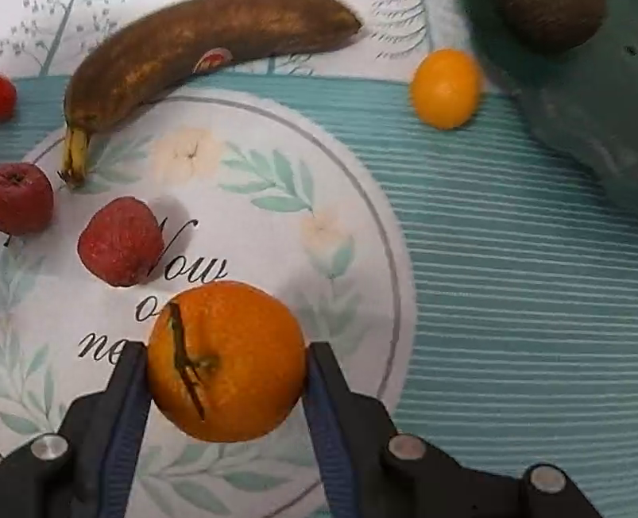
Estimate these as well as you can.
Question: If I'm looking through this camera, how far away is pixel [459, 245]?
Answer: Around 193 millimeters

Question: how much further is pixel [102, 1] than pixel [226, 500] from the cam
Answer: Around 76 millimeters

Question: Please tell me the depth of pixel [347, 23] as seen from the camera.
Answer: Around 206 millimeters

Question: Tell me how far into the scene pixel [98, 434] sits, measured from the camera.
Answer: Around 79 millimeters

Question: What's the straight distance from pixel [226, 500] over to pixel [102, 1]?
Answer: Around 270 millimeters

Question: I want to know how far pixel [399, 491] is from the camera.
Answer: Around 77 millimeters

